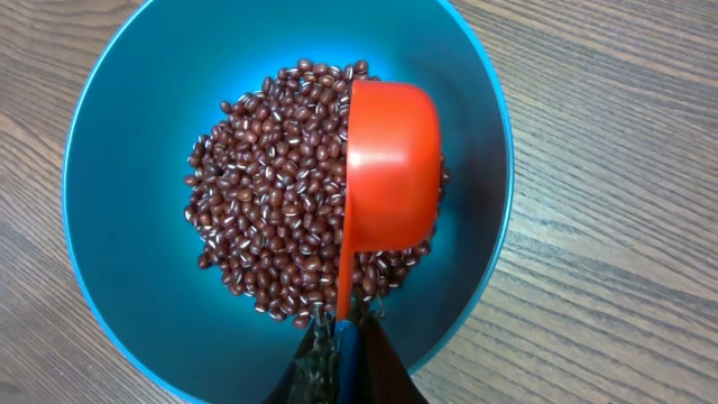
Q1. Which way and how far, horizontally and vertically, to line the fingers up with the bowl located at (193,52)? Report lengths in centimeters. A rough figure will do.
A1. left by 7 centimetres / up by 6 centimetres

Q2. Identify whether the orange scoop located at (395,136) is left or right of the gripper in the image.
A2. right

Q3. wrist cam says up or down from the tool axis for the orange scoop located at (395,136)?
A3. up

